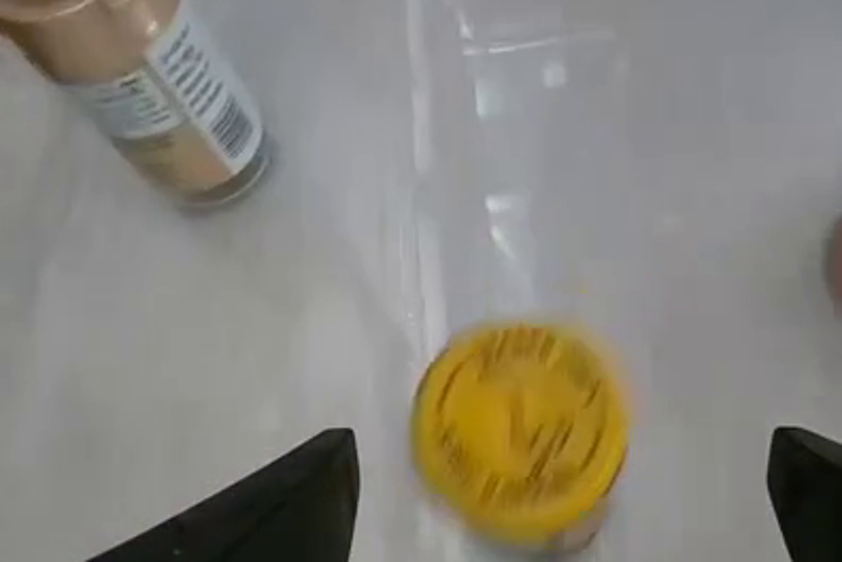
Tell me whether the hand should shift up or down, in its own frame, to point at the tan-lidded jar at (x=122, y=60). It's up.
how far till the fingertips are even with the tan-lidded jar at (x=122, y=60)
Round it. The tan-lidded jar at (x=122, y=60) is 15 centimeters ahead.
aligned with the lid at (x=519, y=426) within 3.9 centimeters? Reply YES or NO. YES.
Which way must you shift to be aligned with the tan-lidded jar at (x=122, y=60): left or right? The answer is left.
